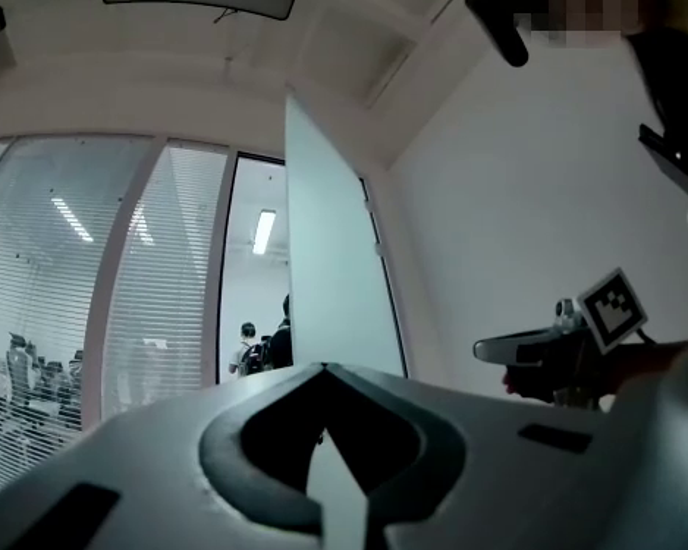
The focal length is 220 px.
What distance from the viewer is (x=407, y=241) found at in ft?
4.725

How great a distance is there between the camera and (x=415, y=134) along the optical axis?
1425 millimetres

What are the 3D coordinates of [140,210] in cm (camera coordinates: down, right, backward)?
(-27.8, -92.6, -74.7)

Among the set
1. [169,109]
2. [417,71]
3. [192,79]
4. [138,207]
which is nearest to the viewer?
[138,207]

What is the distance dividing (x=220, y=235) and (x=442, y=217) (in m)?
1.209

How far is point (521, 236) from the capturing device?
83.6 cm

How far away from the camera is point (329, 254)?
0.661 m

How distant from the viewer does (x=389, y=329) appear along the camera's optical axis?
115.1 centimetres

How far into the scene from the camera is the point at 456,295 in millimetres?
1154

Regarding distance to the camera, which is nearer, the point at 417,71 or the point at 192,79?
the point at 192,79

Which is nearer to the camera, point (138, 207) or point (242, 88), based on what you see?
point (138, 207)

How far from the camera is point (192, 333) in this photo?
72.6 cm

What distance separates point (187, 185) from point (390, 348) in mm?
1318

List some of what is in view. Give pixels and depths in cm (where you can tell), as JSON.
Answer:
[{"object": "door", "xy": [330, 275], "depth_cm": 62.4}, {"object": "open doorway", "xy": [253, 275]}]

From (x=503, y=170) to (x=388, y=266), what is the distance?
79.3 cm

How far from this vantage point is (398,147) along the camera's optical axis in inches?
66.90

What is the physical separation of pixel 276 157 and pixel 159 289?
0.991 meters

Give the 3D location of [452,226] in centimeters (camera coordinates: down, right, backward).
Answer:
(-26.8, 62.2, -118.1)
